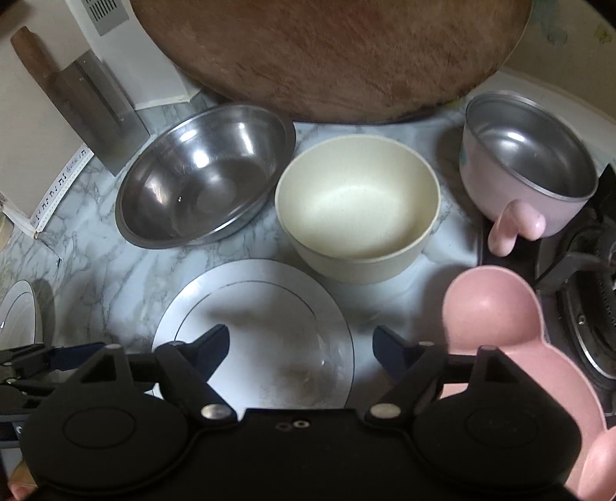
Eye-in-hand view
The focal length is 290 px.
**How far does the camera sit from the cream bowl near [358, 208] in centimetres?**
~24.8 centimetres

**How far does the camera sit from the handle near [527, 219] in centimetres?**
~12.6 centimetres

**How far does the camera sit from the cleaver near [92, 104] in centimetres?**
~29.2 centimetres

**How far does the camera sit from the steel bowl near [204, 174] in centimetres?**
~31.6 centimetres

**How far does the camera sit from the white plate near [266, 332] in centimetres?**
~21.6 centimetres

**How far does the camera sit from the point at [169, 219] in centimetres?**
~29.2 centimetres

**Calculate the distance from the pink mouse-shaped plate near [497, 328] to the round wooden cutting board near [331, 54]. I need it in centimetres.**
~27.9 centimetres

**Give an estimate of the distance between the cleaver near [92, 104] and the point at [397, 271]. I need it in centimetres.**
~46.1 centimetres

